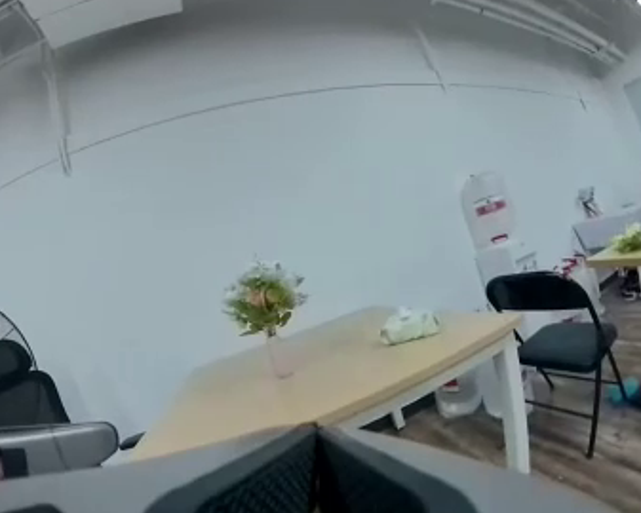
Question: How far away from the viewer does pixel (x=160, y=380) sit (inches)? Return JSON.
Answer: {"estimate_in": 50.2}

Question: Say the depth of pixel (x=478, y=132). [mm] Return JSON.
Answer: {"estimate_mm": 1972}

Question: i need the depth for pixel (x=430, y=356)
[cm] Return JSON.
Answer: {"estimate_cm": 59.1}

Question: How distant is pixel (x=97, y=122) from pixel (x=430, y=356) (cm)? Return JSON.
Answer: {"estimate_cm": 201.9}

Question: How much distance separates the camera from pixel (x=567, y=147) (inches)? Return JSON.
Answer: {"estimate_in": 89.8}

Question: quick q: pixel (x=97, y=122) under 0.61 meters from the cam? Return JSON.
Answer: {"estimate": false}

